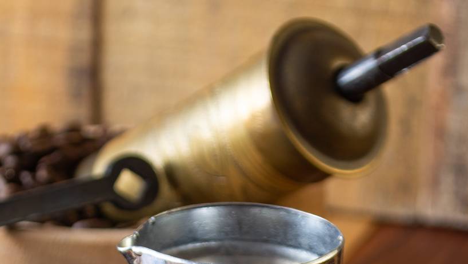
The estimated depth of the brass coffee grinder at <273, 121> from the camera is 58.8 centimeters.
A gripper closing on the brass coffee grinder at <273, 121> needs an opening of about 5.1 centimeters.
